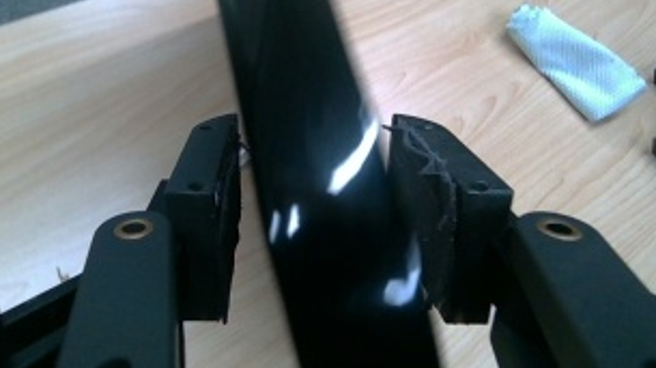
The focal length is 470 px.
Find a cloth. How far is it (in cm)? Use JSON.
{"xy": [577, 63], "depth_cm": 44.6}
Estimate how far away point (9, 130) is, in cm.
32.9
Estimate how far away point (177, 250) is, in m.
0.08
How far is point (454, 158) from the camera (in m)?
0.09
